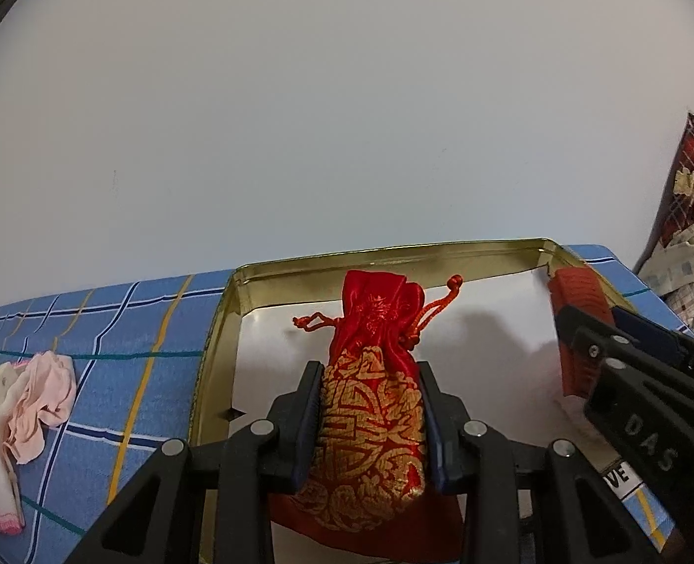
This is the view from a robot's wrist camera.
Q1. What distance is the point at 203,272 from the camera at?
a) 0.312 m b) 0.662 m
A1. a)

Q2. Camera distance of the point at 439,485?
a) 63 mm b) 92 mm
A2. a)

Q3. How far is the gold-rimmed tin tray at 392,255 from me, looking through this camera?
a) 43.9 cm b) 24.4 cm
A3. b)

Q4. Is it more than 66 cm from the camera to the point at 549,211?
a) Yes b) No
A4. b)

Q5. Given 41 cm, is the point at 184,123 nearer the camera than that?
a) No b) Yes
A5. b)

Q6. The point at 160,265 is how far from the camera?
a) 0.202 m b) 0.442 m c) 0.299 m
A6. c)

